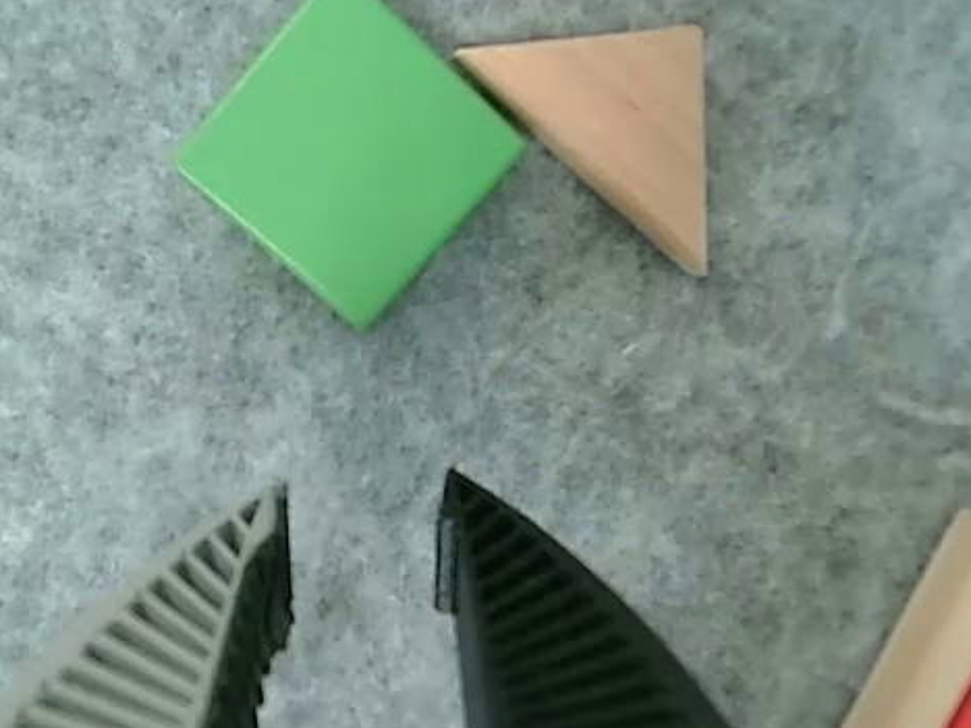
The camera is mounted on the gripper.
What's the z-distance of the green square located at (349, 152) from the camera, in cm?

Depth: 12.7 centimetres.

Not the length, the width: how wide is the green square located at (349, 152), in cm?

About 3.4 centimetres, judging by the image.

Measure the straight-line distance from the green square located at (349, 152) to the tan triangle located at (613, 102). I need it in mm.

They're about 37 millimetres apart.

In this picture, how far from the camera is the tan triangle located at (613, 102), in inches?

Roughly 5.1 inches from the viewpoint.

